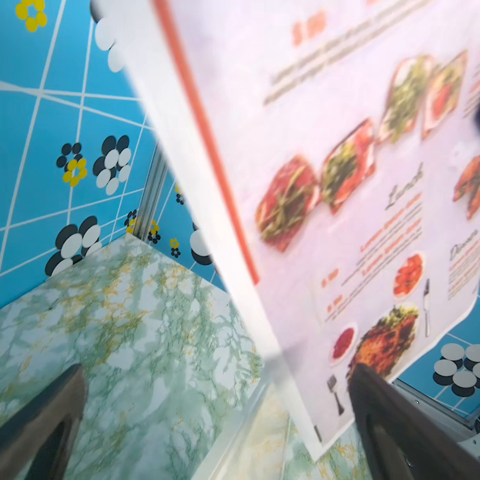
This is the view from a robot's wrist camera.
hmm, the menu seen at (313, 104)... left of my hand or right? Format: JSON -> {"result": "right"}
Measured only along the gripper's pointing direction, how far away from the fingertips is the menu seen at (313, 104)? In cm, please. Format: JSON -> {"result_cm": 2.3}
